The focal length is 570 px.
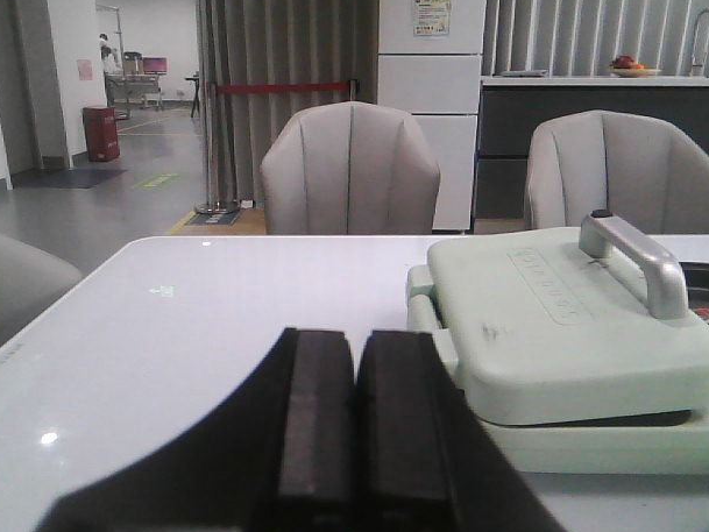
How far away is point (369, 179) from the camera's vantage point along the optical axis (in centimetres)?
163.3

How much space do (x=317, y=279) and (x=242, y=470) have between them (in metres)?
0.69

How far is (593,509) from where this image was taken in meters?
0.37

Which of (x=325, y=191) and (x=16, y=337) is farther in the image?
(x=325, y=191)

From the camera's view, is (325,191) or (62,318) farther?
(325,191)

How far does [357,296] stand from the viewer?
709 mm

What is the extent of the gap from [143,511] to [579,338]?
1.170ft

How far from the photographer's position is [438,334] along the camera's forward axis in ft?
1.38

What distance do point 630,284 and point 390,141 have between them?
1240mm

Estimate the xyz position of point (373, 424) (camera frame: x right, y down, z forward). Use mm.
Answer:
(3, 23, 85)

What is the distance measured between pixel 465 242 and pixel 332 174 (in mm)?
1133

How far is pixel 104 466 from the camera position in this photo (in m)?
0.42

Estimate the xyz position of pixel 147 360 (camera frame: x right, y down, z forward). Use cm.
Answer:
(-20.0, 9.1, 56.1)

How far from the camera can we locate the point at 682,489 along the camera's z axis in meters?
0.39

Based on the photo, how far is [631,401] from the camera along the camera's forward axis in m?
0.35

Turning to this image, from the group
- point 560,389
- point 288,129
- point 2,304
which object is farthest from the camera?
point 288,129

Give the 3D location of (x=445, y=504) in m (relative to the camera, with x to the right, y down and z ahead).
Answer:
(0.011, 0.029, 0.071)

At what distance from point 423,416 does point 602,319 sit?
1.130 feet

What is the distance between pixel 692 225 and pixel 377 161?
2.626ft

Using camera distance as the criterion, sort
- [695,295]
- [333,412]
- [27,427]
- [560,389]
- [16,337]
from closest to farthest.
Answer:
[333,412], [560,389], [27,427], [695,295], [16,337]

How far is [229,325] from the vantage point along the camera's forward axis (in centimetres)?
63.3

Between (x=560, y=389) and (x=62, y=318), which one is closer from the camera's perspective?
(x=560, y=389)

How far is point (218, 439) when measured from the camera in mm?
78
